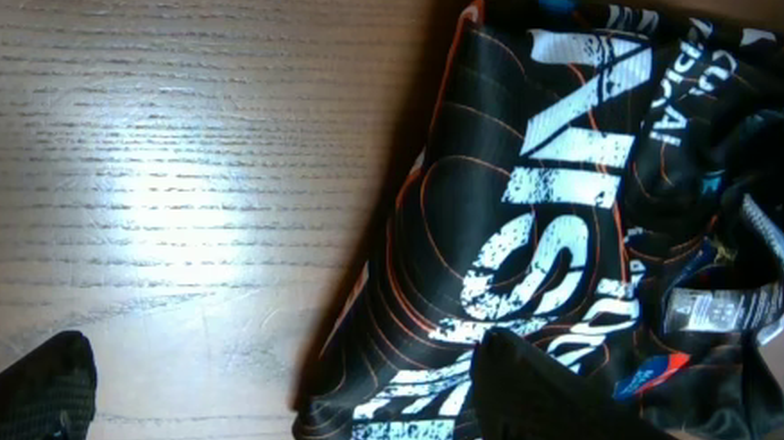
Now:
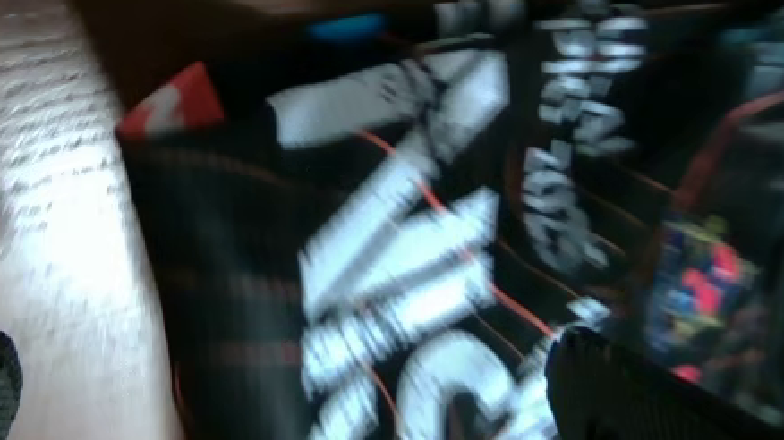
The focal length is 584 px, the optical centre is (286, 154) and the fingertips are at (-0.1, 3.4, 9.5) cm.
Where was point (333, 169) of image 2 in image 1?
[552, 80]
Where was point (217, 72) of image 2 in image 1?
[488, 6]
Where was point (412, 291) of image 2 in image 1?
[564, 173]
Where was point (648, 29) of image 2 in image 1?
[734, 65]
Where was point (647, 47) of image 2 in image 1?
[730, 75]
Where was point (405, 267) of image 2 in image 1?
[567, 156]
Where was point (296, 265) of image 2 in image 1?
[526, 126]
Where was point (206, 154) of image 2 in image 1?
[500, 43]
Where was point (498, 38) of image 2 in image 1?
[651, 40]
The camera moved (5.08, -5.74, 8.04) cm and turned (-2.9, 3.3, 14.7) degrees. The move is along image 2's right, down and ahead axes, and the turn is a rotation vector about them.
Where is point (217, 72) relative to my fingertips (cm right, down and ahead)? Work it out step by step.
Same point in image 1: (488, 6)
Lens distortion: small
With the camera's turn undone = (488, 6) rotated by (2.9, -3.3, -14.7) degrees = (407, -65)
Shift in x = 407 - 217 = 190 px
Pixels from centre = 407 - 286 = 121 px
Depth = (focal length * move right - pixels from centre * move ahead) / shift = (584 * 5.08 - 121 * 8.04) / 190 = (2966.72 - 972.84) / 190 = 1993.88 / 190 = 10.5 cm
Right of the camera = (x - centre x) * depth / focal length = (217 - 286) * 10.5 / 584 = -1.2 cm
Down from the camera = (y - centre y) * depth / focal length = (72 - 154) * 10.5 / 584 = -1.5 cm
Offset = (right, down, depth) - fingertips = (-1.2, -1.5, 10.5) - (-0.1, 3.4, 9.5) = (-1.1, -4.9, 1.0) cm
Between the fingers? no
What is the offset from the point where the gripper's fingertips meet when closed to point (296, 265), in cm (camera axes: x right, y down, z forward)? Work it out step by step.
Same point in image 1: (526, 126)
Lens distortion: small
With the camera's turn undone = (526, 126) rotated by (2.9, -3.3, -14.7) degrees = (471, 43)
Shift in y = 43 - 265 = -222 px
Pixels from centre = 43 - 154 = -111 px
Depth = (focal length * move down - pixels from centre * move ahead) / shift = (584 * (-5.74) - (-111) * 8.04) / (-222) = (-3352.16 - (-892.44)) / (-222) = -2459.72 / (-222) = 11.1 cm
Right of the camera = (x - centre x) * depth / focal length = (296 - 286) * 11.1 / 584 = 0.2 cm
Down from the camera = (y - centre y) * depth / focal length = (265 - 154) * 11.1 / 584 = 2.1 cm
Offset = (right, down, depth) - fingertips = (0.2, 2.1, 11.1) - (-0.1, 3.4, 9.5) = (0.3, -1.3, 1.6) cm
Between the fingers? no
